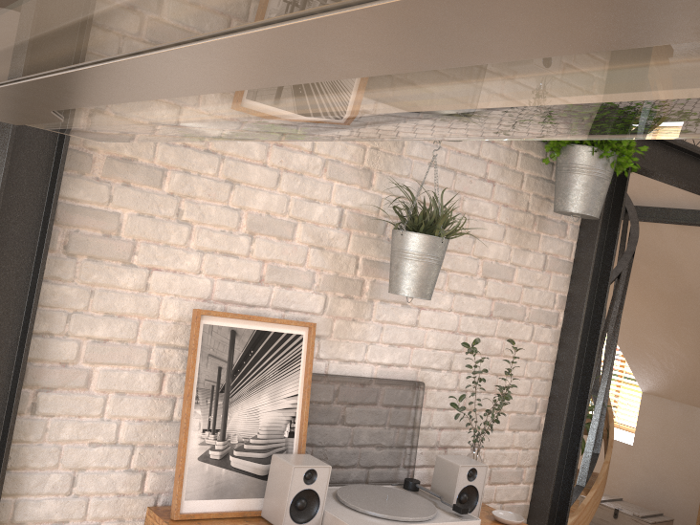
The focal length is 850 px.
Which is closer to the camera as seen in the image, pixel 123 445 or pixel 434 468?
pixel 123 445

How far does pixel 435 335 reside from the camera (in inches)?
119

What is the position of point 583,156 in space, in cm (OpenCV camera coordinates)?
(85, -39, 304)

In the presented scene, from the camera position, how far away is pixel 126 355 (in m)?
2.38

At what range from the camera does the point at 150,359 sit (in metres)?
2.42

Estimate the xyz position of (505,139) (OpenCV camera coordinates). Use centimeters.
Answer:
(7, -6, 39)

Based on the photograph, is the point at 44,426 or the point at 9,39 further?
the point at 44,426

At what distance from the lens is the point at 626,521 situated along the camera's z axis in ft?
21.3

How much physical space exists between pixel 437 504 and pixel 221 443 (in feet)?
2.51

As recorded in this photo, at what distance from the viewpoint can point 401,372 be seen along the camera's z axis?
296 cm

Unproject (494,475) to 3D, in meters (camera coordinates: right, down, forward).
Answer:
(0.56, 0.83, 3.29)

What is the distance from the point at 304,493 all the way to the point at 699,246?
3.85m

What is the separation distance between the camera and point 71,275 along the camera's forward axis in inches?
89.4

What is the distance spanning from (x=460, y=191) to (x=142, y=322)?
1083mm

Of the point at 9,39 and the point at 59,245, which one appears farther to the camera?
the point at 59,245

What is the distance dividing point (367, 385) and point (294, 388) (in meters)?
0.33

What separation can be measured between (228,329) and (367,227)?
0.60 metres

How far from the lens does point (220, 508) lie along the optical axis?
8.06ft

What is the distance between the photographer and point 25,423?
225 cm

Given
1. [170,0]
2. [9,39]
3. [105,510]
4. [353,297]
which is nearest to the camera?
[170,0]

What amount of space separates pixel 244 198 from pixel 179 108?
2.05 metres

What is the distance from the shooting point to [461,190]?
9.93 feet

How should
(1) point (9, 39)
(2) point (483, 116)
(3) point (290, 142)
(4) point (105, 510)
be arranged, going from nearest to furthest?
1. (2) point (483, 116)
2. (1) point (9, 39)
3. (4) point (105, 510)
4. (3) point (290, 142)
